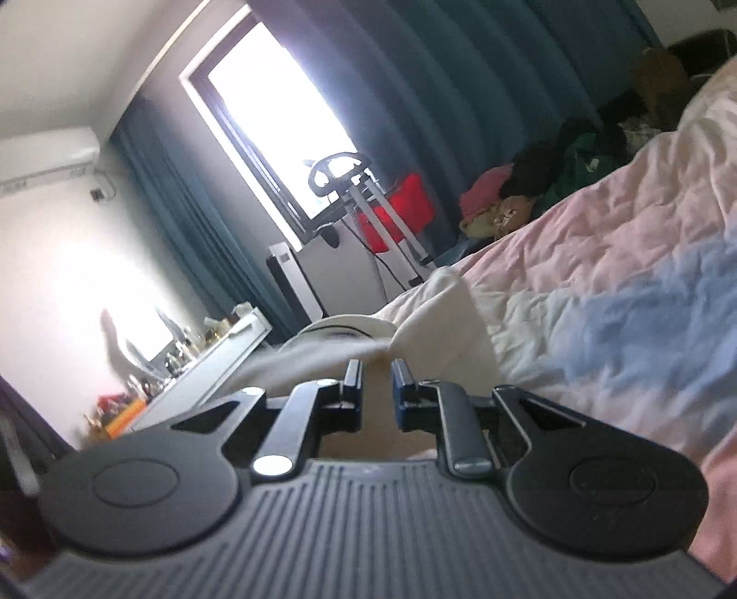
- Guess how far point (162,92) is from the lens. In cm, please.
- Approx. 170 centimetres.
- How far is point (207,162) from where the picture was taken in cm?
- Approx. 187 centimetres.
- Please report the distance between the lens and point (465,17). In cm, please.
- Approx. 122 centimetres.
